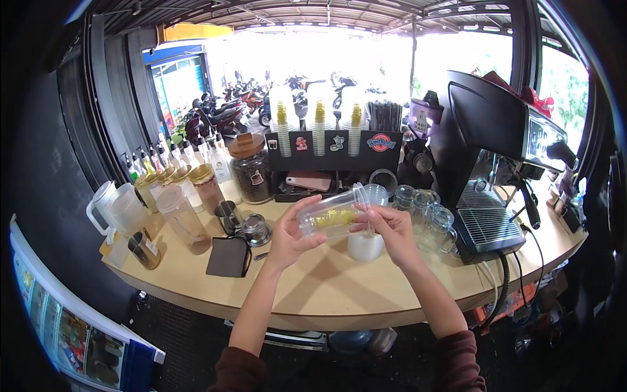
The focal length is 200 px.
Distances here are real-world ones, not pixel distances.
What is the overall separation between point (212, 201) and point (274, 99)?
40.1cm

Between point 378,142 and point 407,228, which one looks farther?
point 378,142

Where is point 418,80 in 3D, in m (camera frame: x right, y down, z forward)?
(2.225, -2.699, 3.430)

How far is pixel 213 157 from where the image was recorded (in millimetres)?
575

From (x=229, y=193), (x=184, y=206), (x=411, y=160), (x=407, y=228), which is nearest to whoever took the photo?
(x=407, y=228)

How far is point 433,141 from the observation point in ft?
1.892

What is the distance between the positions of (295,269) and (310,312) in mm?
125

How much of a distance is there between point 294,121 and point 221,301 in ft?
1.808

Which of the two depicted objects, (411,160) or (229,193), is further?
(229,193)

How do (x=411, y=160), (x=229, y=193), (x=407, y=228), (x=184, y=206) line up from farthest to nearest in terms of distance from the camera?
1. (x=229, y=193)
2. (x=411, y=160)
3. (x=184, y=206)
4. (x=407, y=228)

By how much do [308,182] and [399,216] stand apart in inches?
17.67

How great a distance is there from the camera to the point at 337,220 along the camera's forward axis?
0.304m

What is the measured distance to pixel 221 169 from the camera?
0.578 m

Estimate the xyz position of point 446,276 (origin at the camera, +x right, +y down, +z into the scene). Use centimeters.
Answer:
(35.2, 20.3, 43.9)

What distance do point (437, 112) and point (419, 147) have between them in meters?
0.126

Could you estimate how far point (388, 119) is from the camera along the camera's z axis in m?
0.512

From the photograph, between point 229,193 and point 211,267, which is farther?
point 229,193

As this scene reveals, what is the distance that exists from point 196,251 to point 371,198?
0.503 meters

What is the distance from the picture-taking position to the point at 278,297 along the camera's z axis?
442 mm

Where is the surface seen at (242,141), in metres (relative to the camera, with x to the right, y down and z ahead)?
(-0.235, -0.189, 0.575)

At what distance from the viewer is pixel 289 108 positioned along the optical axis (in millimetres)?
530

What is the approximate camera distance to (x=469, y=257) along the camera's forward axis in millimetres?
390

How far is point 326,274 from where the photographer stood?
1.572 ft
